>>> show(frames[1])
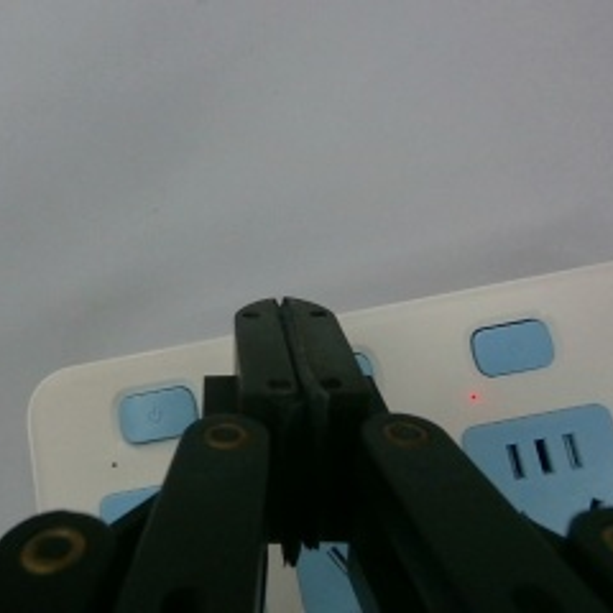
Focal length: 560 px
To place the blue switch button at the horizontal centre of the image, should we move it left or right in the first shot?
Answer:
left
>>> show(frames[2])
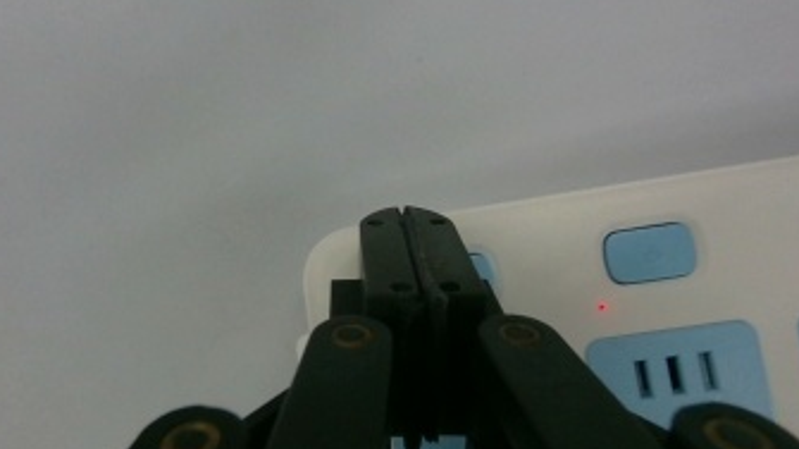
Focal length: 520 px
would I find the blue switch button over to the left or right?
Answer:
right
